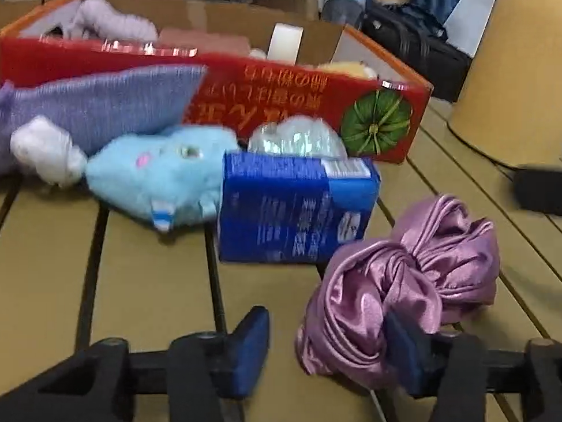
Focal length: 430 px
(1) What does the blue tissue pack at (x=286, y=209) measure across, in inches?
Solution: 2.8
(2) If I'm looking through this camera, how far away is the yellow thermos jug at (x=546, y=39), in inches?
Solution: 14.5
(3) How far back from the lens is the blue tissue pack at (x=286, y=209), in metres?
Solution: 0.200
